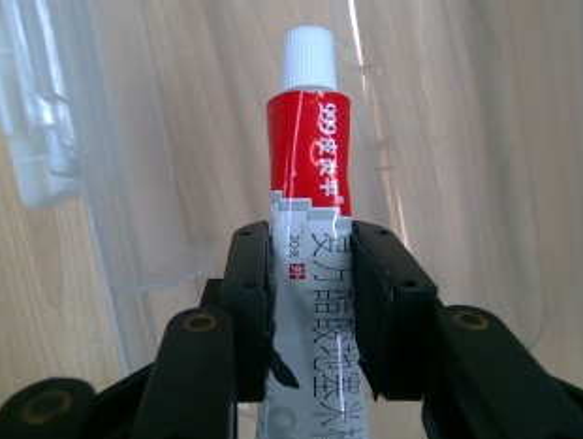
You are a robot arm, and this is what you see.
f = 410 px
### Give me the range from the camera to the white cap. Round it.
11 cm

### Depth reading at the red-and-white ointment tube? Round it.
9 cm

